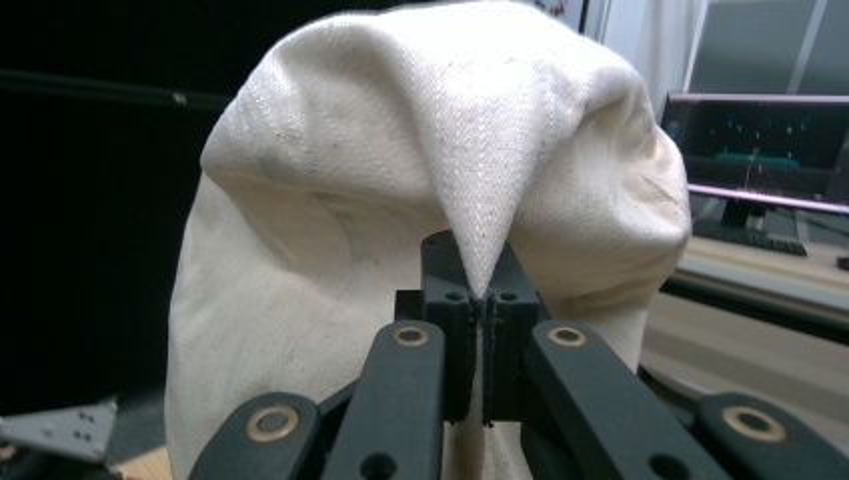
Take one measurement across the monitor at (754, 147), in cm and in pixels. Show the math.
True span ≈ 45.1 cm
Endpoints: (754, 95), (754, 215)
Apparent span = 215 - 95 = 120 px
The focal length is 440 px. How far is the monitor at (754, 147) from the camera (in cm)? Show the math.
Depth = focal length * true span / apparent span = 440 * 45.1 / 120 = 165.4 cm
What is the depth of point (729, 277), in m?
1.153
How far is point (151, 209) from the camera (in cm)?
61.2
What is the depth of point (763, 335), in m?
1.207
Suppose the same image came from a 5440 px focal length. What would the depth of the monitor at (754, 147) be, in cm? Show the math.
Depth = focal length * true span / apparent span = 5440 * 45.1 / 120 = 2044.5 cm
